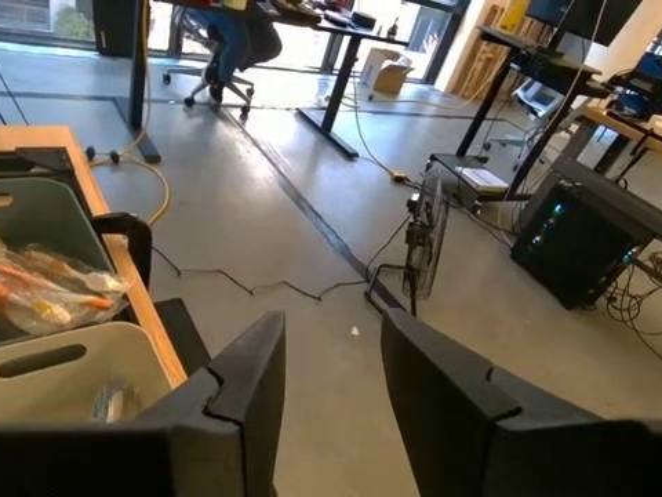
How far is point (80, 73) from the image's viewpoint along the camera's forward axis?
281.9 centimetres

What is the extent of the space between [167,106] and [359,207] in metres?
1.444

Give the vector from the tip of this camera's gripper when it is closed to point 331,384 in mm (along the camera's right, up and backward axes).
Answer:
(-2, -445, -1414)

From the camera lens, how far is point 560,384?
192.1cm

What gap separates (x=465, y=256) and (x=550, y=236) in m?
0.461

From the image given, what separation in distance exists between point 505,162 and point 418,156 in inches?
31.11

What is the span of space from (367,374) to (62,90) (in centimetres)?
244.9

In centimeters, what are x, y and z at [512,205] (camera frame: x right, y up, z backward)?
(122.0, 29.4, -310.3)

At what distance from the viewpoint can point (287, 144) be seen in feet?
9.647

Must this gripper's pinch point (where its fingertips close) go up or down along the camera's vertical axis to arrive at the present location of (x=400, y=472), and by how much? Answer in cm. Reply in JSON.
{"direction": "down", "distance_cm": 65.4}

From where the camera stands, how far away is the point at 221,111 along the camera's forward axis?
304.9 centimetres

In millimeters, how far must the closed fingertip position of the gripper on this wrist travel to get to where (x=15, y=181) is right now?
442

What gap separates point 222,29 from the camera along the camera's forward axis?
2571mm

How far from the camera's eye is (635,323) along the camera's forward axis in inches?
97.75

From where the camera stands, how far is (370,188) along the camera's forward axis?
2.789m

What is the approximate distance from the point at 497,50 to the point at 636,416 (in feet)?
13.989

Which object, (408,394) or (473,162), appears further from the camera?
(473,162)

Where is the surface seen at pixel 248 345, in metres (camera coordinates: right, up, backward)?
(-0.015, -0.018, -0.081)

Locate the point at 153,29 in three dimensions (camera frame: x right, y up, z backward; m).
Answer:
(-1.362, 1.679, -3.303)

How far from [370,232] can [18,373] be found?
6.990 ft

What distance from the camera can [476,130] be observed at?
323.7 centimetres

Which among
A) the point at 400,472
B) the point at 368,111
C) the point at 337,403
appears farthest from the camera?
the point at 368,111

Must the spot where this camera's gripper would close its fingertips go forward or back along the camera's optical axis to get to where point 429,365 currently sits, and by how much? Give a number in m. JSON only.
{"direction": "back", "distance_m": 0.033}

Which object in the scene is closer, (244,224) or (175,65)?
(244,224)

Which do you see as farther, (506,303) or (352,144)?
(352,144)

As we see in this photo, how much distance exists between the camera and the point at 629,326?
8.136 ft

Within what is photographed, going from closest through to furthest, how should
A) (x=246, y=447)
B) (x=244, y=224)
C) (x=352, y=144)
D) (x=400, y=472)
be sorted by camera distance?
(x=246, y=447) < (x=400, y=472) < (x=244, y=224) < (x=352, y=144)
